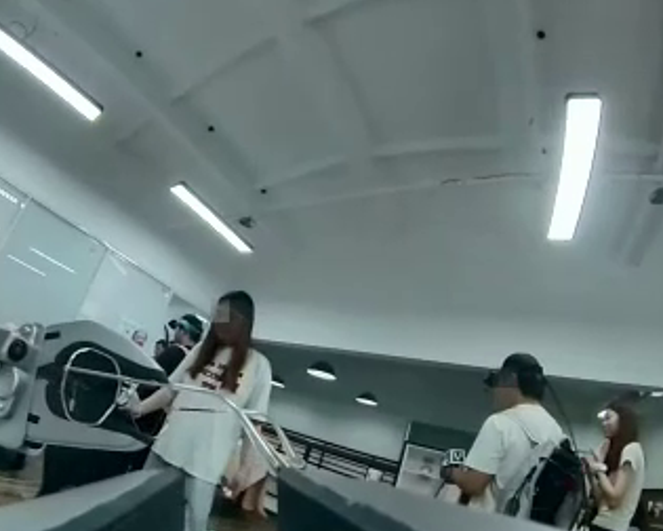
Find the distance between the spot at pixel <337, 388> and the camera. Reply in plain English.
The camera is 5.27 meters from the spot at pixel <337, 388>.
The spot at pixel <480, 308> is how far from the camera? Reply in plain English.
Looks like 4.01 meters.
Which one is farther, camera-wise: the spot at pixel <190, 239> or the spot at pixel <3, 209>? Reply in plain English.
The spot at pixel <190, 239> is farther.
